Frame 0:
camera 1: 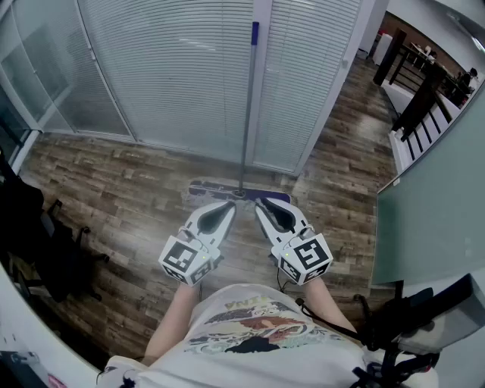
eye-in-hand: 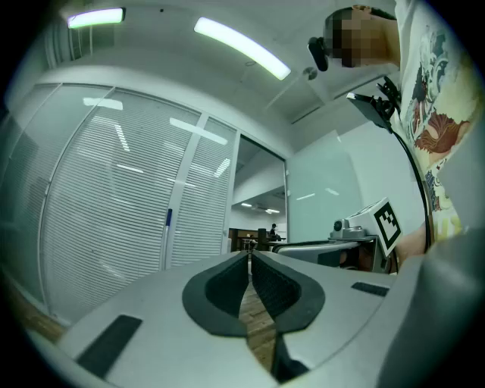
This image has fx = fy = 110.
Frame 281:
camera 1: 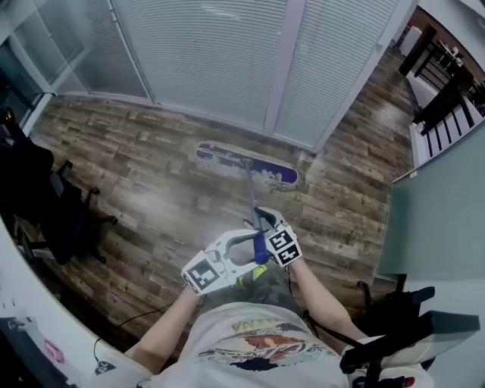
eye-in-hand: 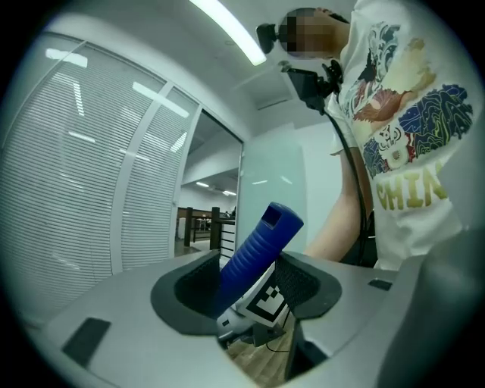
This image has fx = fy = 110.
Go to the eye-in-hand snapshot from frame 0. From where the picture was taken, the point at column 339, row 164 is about 1127 mm away.
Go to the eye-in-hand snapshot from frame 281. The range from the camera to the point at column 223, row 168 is 2998 mm.
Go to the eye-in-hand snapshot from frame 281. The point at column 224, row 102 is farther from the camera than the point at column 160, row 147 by 706 mm.
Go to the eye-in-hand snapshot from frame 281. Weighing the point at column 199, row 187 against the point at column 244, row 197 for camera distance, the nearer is the point at column 244, row 197.
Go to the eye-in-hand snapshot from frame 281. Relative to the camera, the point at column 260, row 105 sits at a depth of 2465 mm.
